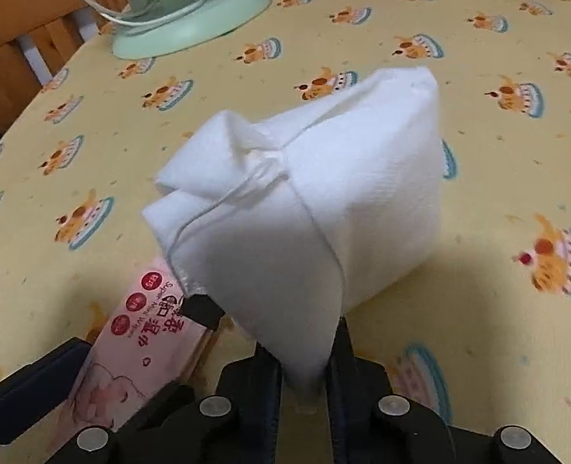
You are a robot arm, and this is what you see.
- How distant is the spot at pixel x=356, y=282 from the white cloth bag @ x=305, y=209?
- 39 mm.
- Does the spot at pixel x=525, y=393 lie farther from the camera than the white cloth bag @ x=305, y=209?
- Yes.
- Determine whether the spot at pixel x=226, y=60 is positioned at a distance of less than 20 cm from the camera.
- No.
